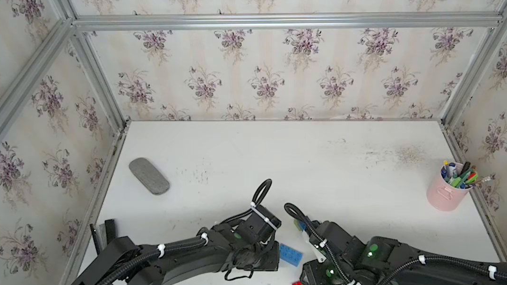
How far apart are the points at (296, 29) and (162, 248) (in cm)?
76.4
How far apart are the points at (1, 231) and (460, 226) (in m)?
1.137
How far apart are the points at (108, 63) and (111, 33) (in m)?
0.103
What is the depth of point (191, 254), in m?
0.544
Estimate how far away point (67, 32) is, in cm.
89.8
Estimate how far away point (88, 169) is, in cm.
106.5
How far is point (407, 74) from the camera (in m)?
1.136
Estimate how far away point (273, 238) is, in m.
0.724
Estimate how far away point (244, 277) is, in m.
0.752
